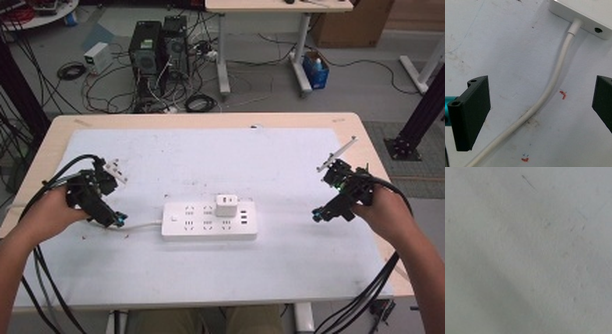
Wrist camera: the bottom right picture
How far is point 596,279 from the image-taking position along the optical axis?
21.9cm

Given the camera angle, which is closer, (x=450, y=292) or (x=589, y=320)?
(x=450, y=292)

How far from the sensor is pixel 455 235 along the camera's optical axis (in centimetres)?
19.9

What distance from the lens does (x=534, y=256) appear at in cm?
21.1

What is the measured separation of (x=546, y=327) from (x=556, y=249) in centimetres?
6.5

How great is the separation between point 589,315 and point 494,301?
8.0 cm

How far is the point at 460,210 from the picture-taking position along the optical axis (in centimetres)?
20.2

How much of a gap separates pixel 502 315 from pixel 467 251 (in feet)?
0.193

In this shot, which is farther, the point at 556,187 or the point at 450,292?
the point at 556,187

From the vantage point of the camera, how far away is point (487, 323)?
7.77 inches

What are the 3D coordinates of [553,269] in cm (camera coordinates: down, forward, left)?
(1.6, 21.3, -1.9)

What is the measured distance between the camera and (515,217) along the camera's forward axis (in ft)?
0.691

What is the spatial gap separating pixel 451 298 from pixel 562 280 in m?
0.091

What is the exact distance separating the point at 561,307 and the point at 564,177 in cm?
10.8

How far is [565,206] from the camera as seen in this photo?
220 millimetres

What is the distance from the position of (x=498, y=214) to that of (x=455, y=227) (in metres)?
0.036

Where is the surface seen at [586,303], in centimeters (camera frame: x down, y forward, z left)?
(4.4, 21.6, -4.8)

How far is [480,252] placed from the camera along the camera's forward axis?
0.202 meters

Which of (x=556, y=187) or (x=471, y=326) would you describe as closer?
(x=471, y=326)

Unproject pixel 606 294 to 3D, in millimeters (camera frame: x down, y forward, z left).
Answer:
(38, 220, -65)

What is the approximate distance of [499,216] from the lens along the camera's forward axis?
0.208 m
